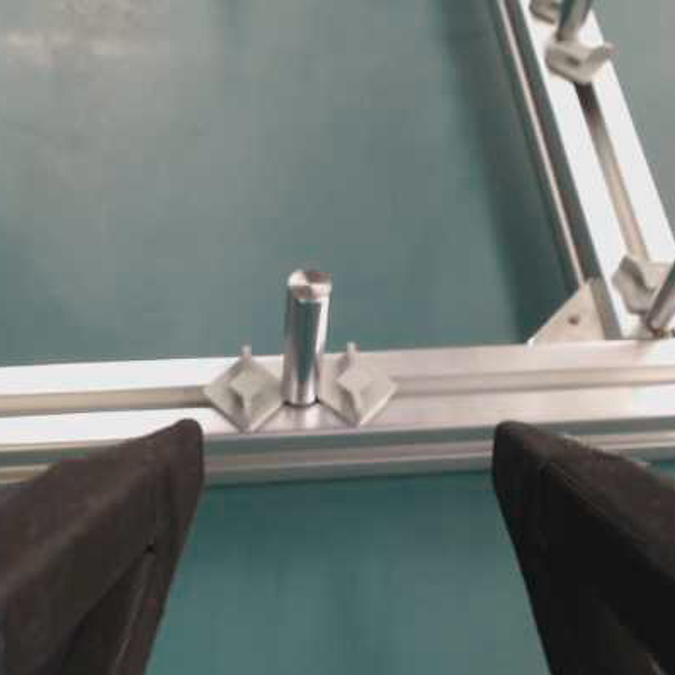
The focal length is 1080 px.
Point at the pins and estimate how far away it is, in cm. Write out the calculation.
Position in the image: (303, 334)
Opposite edges: (284, 338), (324, 340)
Size in the image = √((324 − 284)² + (340 − 338)²) = 40 px
Actual size ≈ 1.1 cm
Distance = focal length × actual size / size in the image = 1080 × 1.1 / 40 = 29.7 cm
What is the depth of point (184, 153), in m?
0.43
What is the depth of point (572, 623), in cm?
13.4
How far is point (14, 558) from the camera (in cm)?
9.9
